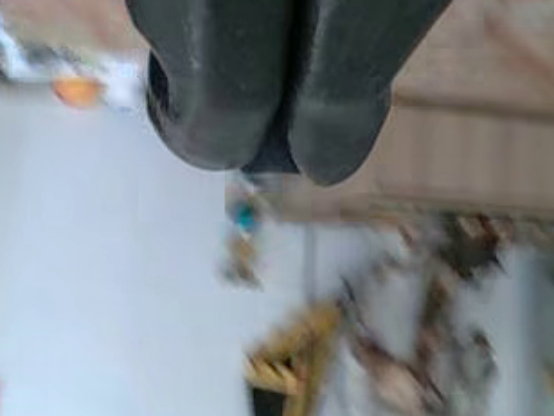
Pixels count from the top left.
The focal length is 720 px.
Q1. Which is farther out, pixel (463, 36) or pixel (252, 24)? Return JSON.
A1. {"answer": "pixel (463, 36)"}

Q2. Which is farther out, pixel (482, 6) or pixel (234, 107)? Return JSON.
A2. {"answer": "pixel (482, 6)"}

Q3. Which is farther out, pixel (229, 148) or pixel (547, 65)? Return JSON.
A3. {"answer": "pixel (547, 65)"}

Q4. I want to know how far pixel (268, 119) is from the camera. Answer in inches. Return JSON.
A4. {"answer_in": 3.4}

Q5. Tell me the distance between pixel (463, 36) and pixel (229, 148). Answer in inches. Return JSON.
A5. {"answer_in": 29.4}

